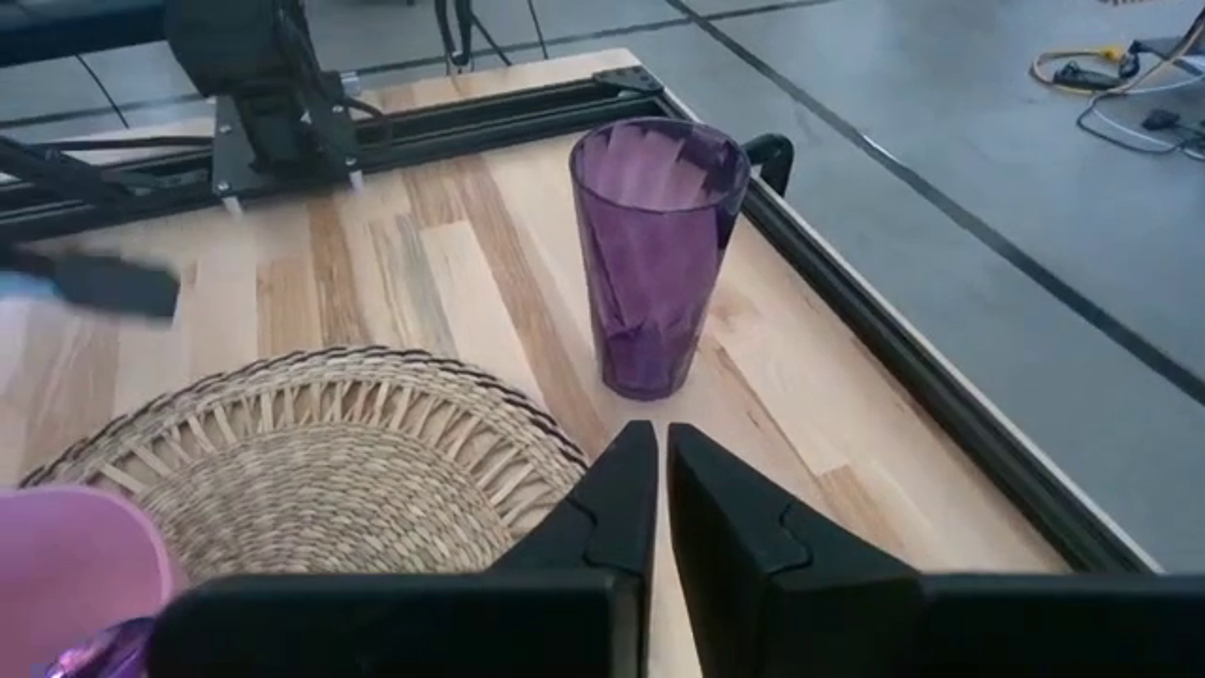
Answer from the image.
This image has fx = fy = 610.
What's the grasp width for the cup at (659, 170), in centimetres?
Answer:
Approximately 7.4 centimetres.
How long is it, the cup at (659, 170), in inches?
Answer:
Roughly 5.9 inches at its longest.
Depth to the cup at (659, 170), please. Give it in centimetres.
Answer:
I'd say 33.6 centimetres.
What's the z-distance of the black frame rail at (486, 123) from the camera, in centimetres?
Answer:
That's 61.3 centimetres.
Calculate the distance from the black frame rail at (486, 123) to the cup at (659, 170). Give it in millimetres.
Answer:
Somewhere around 339 millimetres.
